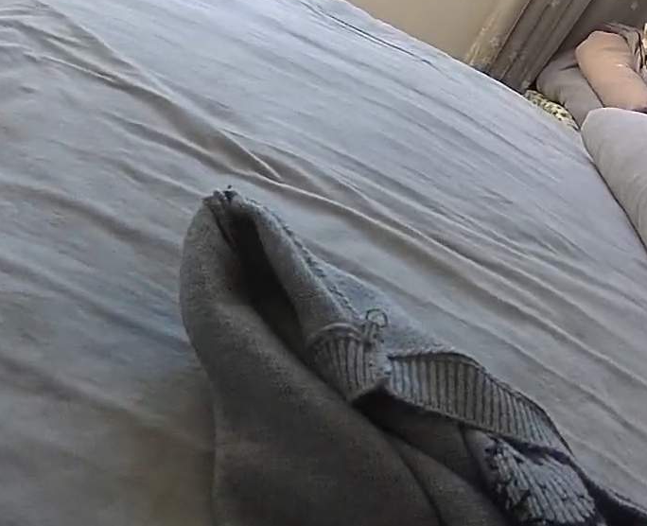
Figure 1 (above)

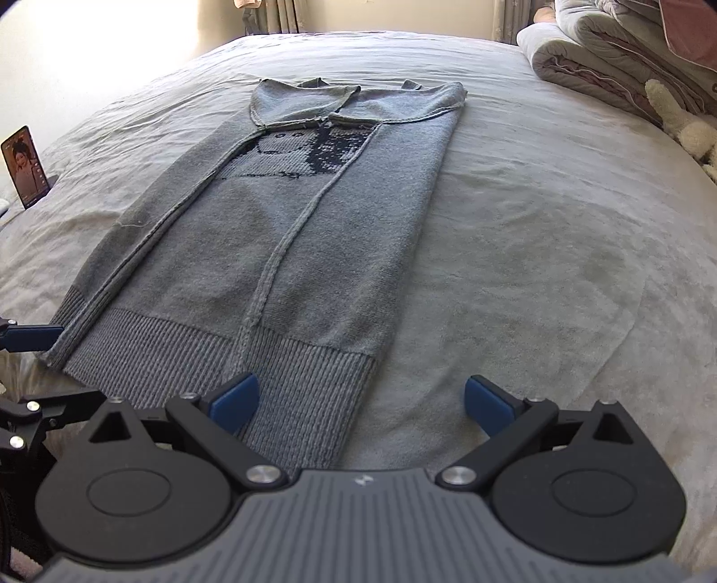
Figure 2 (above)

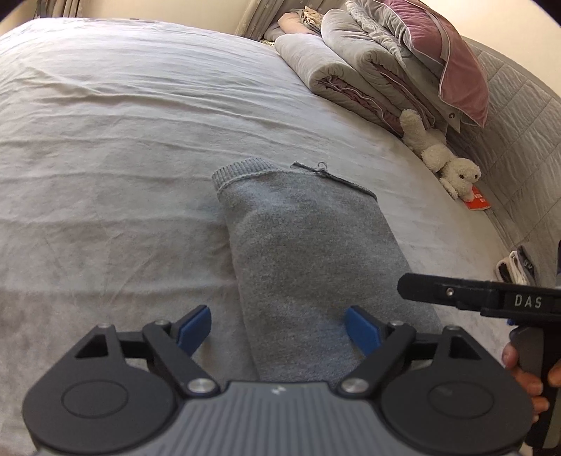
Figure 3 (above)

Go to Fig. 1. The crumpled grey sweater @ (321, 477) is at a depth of twenty-one centimetres.
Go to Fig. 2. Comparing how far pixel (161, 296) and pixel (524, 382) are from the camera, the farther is pixel (161, 296).
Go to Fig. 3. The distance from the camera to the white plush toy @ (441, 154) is sixty-three centimetres.
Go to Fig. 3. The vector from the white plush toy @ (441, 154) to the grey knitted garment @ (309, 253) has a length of seventy-one centimetres.
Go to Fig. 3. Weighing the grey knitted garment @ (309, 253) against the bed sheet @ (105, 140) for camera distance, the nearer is the grey knitted garment.
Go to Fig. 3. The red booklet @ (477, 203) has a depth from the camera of sixty-seven centimetres.
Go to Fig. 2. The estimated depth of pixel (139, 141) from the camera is forty-four centimetres.
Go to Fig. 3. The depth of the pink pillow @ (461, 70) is forty-six centimetres.
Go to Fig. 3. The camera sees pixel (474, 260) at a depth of forty-four centimetres.
